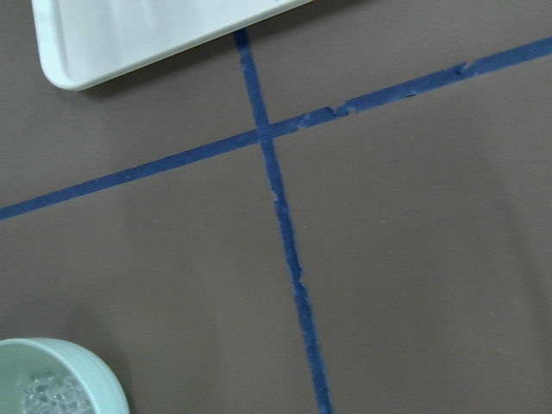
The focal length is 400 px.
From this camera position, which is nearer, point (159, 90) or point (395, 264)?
point (395, 264)

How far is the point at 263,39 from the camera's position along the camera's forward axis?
283mm

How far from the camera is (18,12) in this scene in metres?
0.351

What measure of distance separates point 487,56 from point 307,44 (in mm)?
113

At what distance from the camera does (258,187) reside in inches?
10.96

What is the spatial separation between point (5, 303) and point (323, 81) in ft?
1.049

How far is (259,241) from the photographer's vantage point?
27.6 cm

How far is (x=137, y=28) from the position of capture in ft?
1.017

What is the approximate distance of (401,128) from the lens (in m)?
0.253

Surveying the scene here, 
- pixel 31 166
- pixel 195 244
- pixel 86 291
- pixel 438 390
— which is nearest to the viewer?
pixel 438 390

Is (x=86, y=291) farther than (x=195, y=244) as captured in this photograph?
Yes

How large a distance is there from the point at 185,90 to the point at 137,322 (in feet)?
0.583

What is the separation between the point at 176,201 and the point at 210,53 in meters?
0.112

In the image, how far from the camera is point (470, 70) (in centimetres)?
24.3

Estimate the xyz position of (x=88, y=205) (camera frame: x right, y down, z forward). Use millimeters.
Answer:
(-151, 0, 319)

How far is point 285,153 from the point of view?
0.899 feet

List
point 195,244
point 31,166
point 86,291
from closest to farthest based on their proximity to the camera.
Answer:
point 195,244
point 86,291
point 31,166

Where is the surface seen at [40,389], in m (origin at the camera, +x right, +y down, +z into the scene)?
(-0.183, 0.143, 0.308)

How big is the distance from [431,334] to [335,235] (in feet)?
0.271

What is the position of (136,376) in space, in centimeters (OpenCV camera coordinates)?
(-10.5, 12.8, 29.9)

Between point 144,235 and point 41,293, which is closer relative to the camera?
point 144,235

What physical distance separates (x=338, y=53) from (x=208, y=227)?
15.0cm

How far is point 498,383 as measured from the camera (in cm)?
23.0
